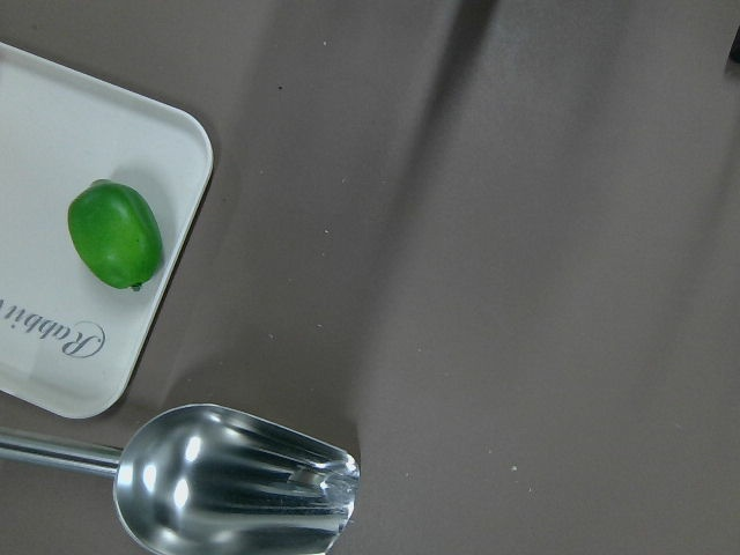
[request] Compute the depth of the point at [143, 377] in camera coordinates. Tell me briefly.
[reply] The point at [143, 377] sits 36.9 cm from the camera.
[request] Compute the depth of the point at [322, 376] in camera coordinates. Tell me briefly.
[reply] The point at [322, 376] sits 36.3 cm from the camera.
[request] Compute the depth of the point at [266, 414] in camera coordinates. Tell me briefly.
[reply] The point at [266, 414] sits 36.5 cm from the camera.
[request] Compute the depth of the point at [599, 192] in camera coordinates. Tell me briefly.
[reply] The point at [599, 192] sits 35.7 cm from the camera.
[request] Compute the depth of the point at [78, 318] in camera coordinates. Tell me briefly.
[reply] The point at [78, 318] sits 37.1 cm from the camera.
[request] Compute the depth of the point at [360, 360] in camera coordinates. Tell me briefly.
[reply] The point at [360, 360] sits 36.2 cm from the camera.
[request] Please determine how far apart the point at [78, 318] and the point at [143, 377] are. Tell me briefly.
[reply] The distance separating the point at [78, 318] and the point at [143, 377] is roughly 6.2 cm.
[request] What's the camera's distance to the point at [470, 409]? Tell me briefly.
[reply] From the viewpoint of this photo, the point at [470, 409] is 35.8 cm away.
